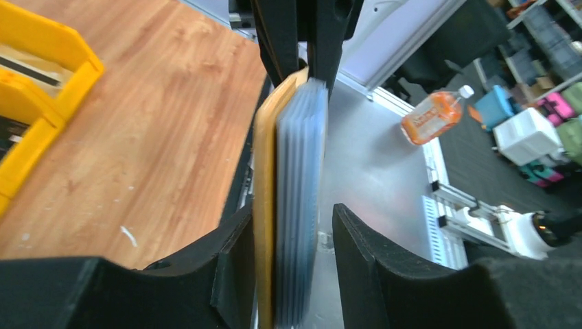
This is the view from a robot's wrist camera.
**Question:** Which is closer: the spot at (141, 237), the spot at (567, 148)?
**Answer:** The spot at (141, 237).

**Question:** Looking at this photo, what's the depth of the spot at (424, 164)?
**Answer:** 86.8 cm.

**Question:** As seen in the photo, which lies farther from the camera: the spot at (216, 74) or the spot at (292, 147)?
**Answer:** The spot at (216, 74).

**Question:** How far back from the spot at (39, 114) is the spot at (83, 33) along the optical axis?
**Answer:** 14.0 cm.

